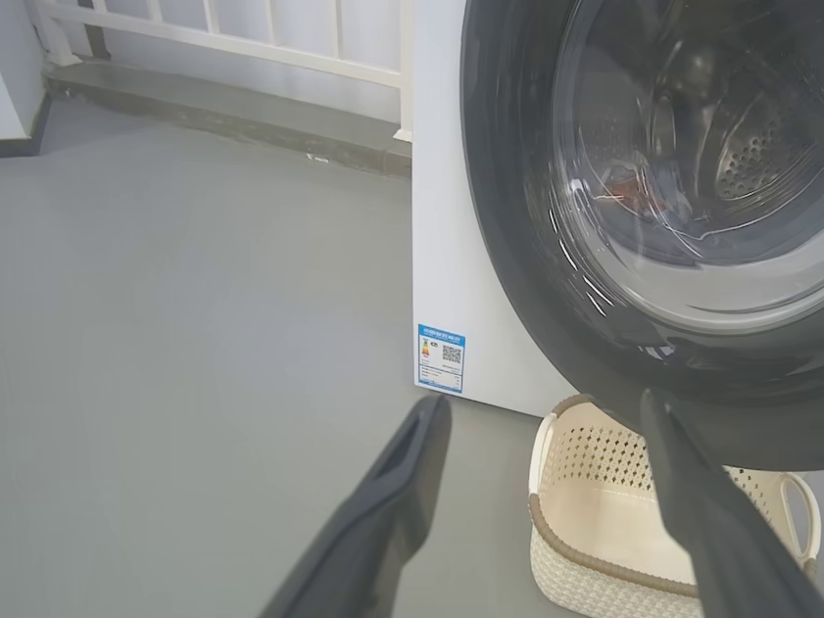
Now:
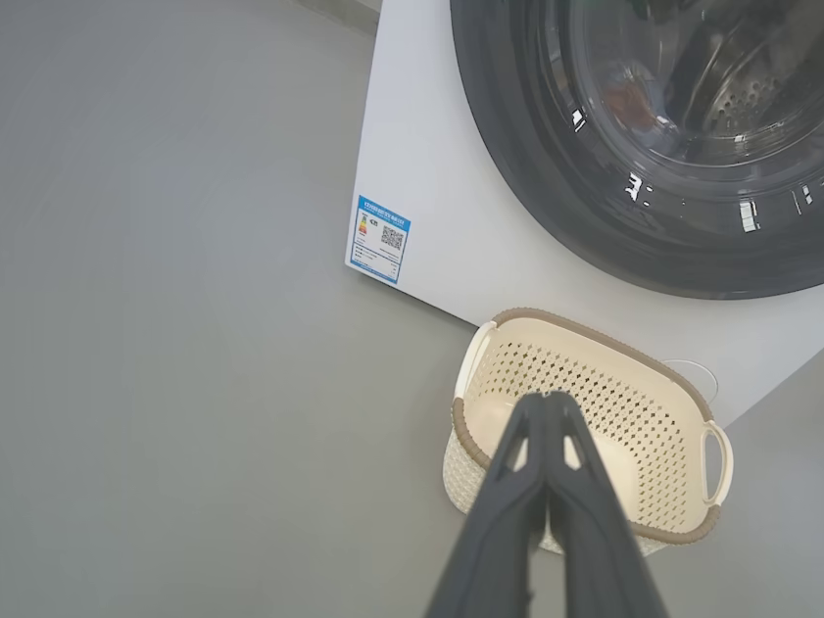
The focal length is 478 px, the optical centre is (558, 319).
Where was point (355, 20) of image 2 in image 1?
[390, 168]
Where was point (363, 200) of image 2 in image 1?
[422, 327]
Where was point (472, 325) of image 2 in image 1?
[537, 417]
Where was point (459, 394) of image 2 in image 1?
[533, 489]
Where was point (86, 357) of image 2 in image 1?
[205, 515]
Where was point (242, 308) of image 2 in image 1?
[330, 443]
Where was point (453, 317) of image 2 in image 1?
[518, 414]
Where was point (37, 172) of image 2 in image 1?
[147, 356]
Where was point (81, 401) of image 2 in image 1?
[205, 556]
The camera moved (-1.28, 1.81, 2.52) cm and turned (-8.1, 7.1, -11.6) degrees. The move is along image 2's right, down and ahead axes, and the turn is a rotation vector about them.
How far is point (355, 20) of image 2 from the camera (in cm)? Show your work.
Same point in image 1: (390, 168)
Lens distortion: too large to triangulate
Depth ≈ 103.8 cm
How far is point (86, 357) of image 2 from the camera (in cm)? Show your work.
Same point in image 1: (205, 515)
Lens distortion: too large to triangulate
Depth ≈ 42.2 cm
